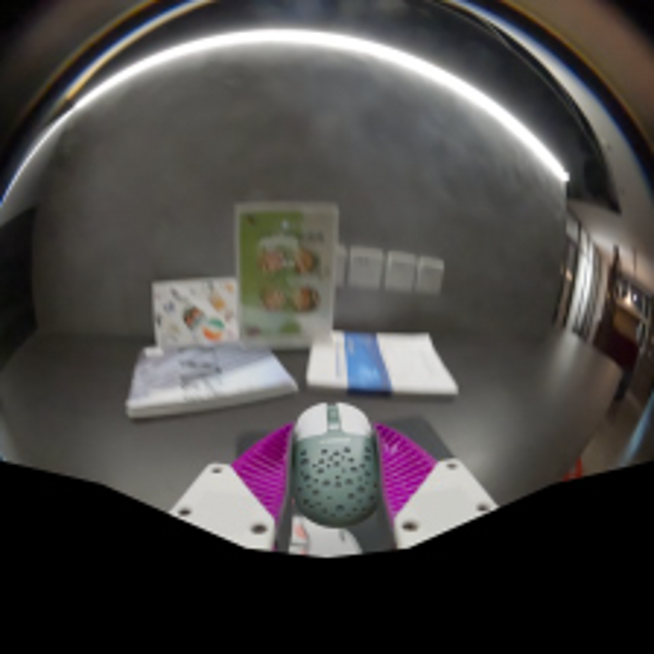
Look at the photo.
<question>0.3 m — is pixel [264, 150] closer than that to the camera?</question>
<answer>no</answer>
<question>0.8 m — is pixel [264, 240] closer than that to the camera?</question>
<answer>yes</answer>
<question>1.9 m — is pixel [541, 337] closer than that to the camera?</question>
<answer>yes</answer>
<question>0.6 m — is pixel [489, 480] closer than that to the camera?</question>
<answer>yes</answer>
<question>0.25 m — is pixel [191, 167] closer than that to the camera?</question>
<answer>no</answer>
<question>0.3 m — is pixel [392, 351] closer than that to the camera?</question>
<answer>no</answer>
